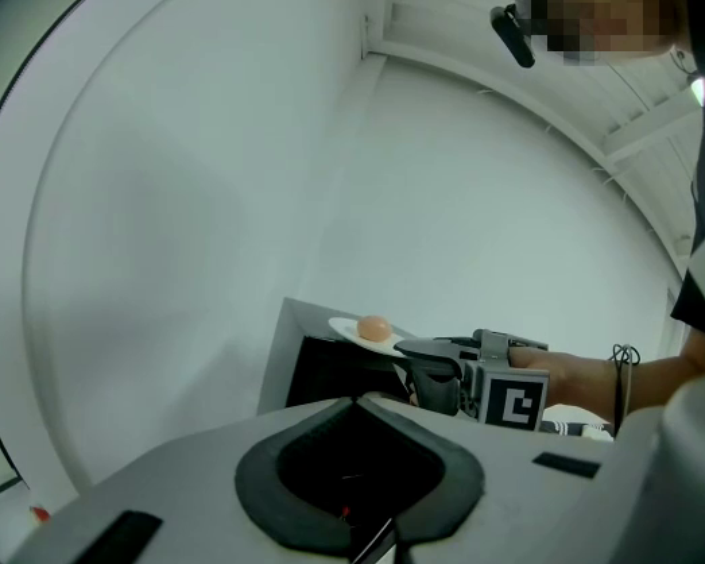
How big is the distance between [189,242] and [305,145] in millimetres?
720

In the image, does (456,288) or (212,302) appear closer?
(212,302)

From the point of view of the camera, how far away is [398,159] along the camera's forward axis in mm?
1023

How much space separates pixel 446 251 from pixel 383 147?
2.199 ft

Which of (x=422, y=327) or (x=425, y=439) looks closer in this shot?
(x=425, y=439)

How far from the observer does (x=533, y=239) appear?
3.228ft

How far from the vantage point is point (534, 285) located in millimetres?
973

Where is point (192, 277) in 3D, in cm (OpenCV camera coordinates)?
(-43.6, -1.9, 47.2)

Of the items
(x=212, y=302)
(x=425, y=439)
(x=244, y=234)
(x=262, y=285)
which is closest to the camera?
(x=425, y=439)

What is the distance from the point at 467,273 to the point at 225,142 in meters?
1.133

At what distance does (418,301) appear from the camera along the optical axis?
3.258 feet

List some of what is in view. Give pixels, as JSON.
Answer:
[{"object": "plate", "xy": [347, 328]}]

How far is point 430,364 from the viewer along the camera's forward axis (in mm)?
227

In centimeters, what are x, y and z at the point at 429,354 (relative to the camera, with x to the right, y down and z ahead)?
(9.2, 8.5, 22.4)

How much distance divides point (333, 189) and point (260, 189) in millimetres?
442

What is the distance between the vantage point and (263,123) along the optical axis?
54.1 cm

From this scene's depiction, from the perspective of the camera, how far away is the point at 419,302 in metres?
0.992

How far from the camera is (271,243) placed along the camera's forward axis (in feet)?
2.888
